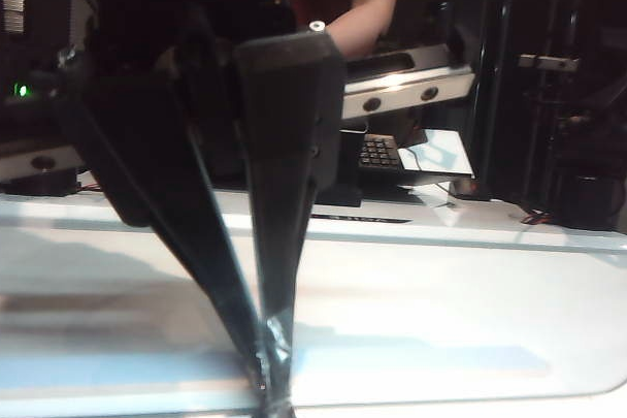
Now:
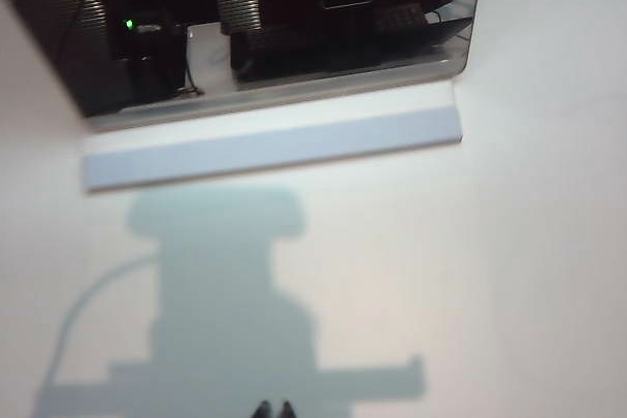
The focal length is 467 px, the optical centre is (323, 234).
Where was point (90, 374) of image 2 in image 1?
out of view
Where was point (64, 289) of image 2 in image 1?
out of view
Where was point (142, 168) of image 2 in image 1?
out of view
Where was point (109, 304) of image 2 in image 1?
out of view
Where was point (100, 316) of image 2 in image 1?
out of view
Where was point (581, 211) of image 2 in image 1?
out of view
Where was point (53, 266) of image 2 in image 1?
out of view
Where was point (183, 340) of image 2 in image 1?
out of view
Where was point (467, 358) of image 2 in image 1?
out of view
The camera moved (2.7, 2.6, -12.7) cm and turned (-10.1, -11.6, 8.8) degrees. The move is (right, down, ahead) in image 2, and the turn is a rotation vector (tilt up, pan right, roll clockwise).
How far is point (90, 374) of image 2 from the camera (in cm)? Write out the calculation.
Same point in image 1: out of view, so can't triangulate
Depth ≈ 23.1 cm
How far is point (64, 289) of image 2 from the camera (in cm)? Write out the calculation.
Same point in image 1: out of view, so can't triangulate
Depth ≈ 23.5 cm
